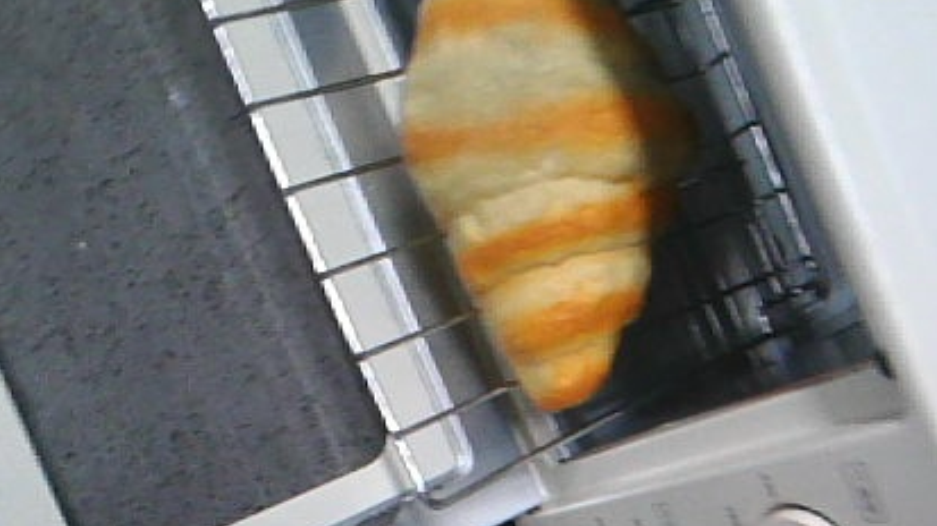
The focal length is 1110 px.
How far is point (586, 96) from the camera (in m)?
0.271
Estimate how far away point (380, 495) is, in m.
0.315
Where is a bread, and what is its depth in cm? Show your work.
Position in the image: (547, 134)
Opposite edges: (423, 189), (654, 69)
Size in pixels = √((654 − 423)² + (189 − 69)²) = 260 px
Real size ≈ 6.6 cm
Depth = focal length × real size / size in pixels = 1110 × 6.6 / 260 = 28.2 cm
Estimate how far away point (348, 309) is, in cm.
31.3
